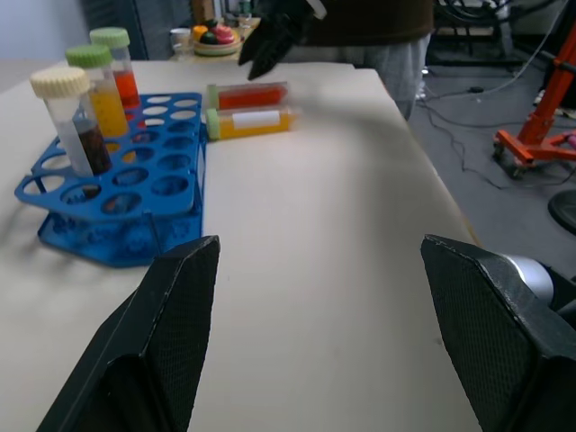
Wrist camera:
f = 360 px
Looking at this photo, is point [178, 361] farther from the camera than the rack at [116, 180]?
No.
